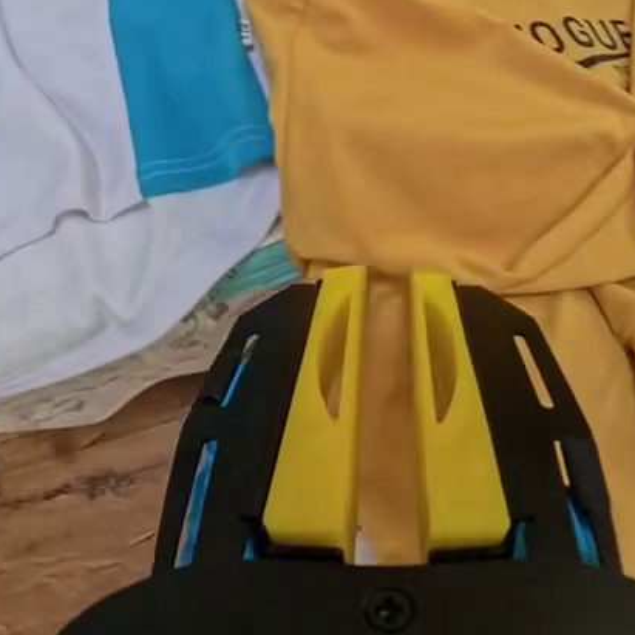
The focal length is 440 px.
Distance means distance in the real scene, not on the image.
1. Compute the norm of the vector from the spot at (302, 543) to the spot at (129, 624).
roughly 30 millimeters
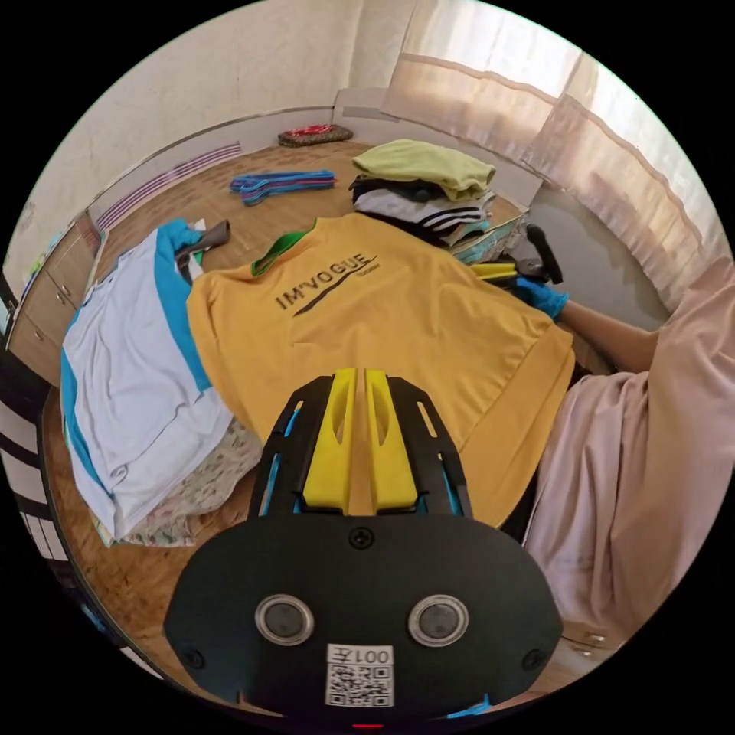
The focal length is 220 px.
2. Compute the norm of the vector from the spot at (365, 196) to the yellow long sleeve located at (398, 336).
roughly 444 millimeters
